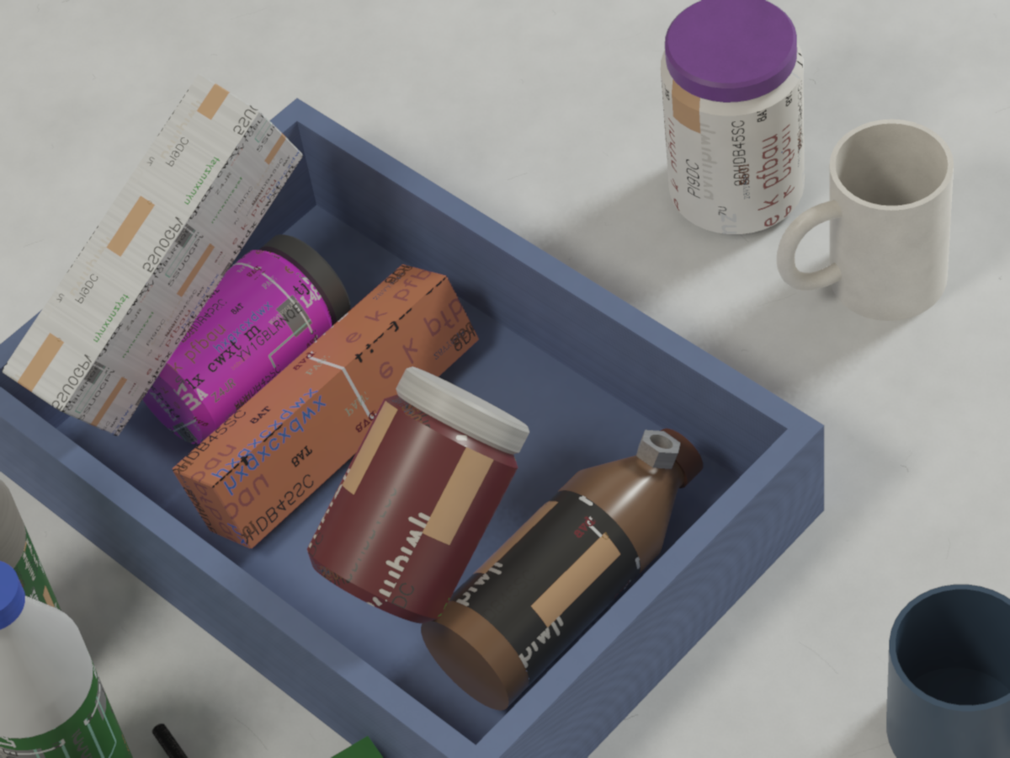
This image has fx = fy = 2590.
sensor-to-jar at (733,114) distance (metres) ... 1.4
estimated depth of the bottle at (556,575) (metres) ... 1.3
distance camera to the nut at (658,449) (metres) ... 1.3
